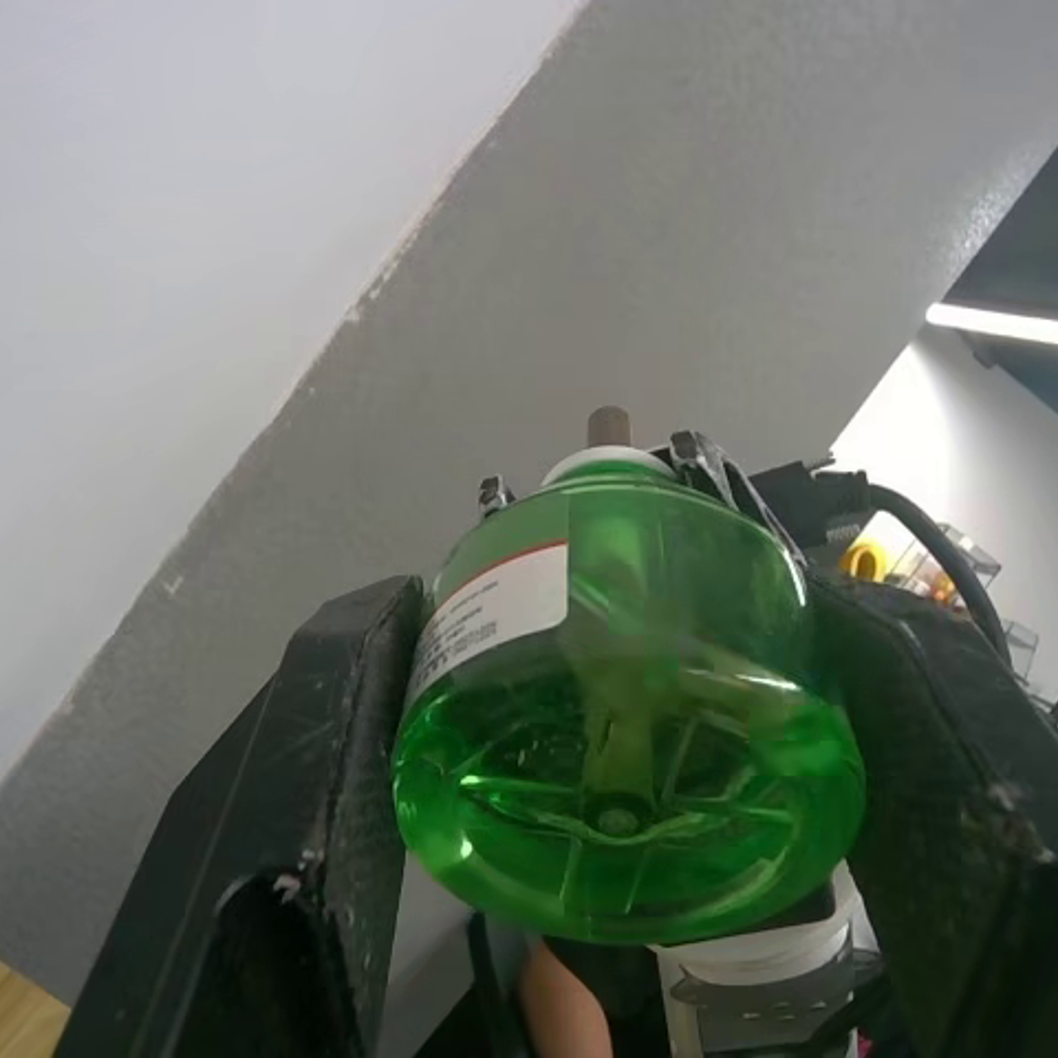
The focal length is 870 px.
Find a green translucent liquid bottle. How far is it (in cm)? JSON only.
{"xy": [629, 770], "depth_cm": 7.7}
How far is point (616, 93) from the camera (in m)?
0.66
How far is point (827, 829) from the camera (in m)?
0.08
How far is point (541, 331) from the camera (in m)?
0.68
